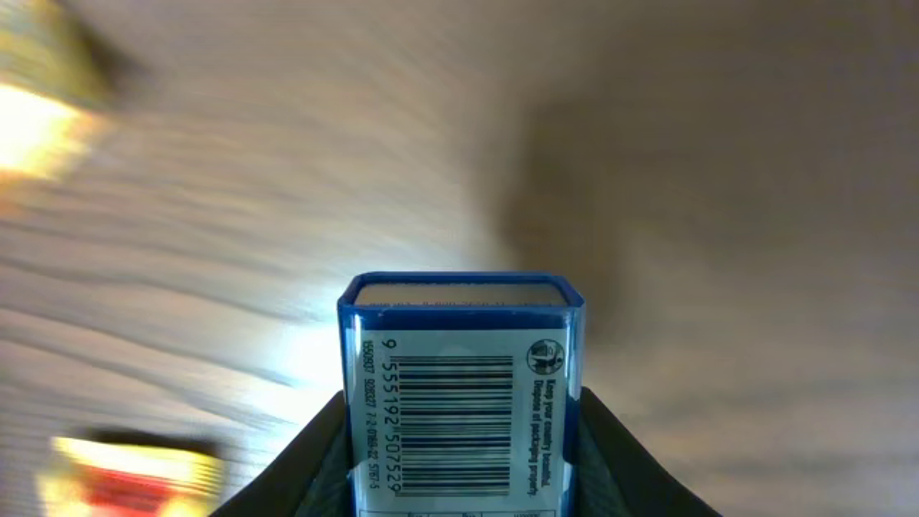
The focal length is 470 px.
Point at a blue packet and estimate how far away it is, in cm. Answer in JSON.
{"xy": [464, 346], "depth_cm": 7.0}
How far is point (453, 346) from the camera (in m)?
0.070
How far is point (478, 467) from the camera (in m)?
0.074
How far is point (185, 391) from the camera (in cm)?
18.1
